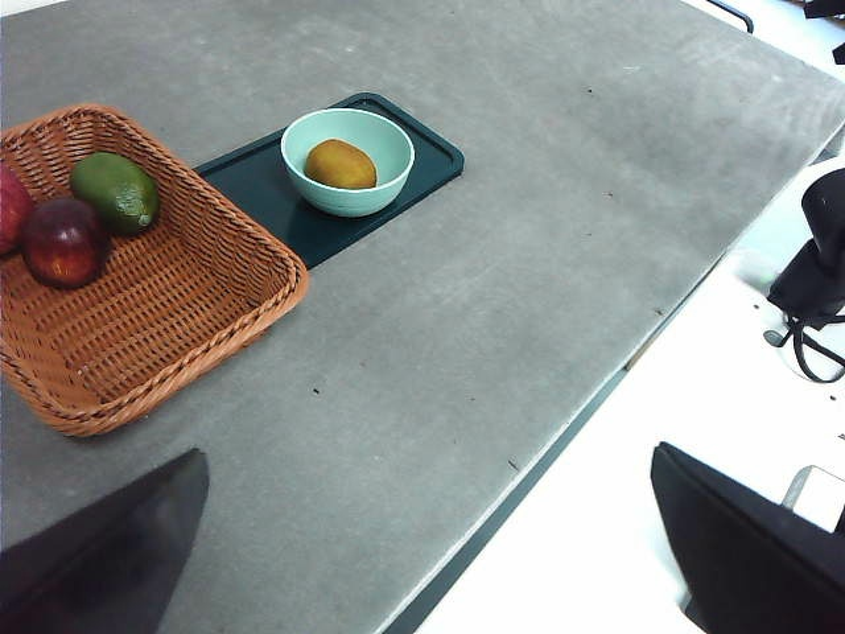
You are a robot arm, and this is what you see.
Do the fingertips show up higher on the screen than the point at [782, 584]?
yes
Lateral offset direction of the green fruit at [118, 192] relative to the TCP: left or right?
left
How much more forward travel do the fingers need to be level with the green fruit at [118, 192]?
37.2cm
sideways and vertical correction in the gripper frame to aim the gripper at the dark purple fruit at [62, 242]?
26.7cm to the left and 3.0cm down
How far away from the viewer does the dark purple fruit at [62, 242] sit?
43.4cm
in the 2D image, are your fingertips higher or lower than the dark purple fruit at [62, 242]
lower
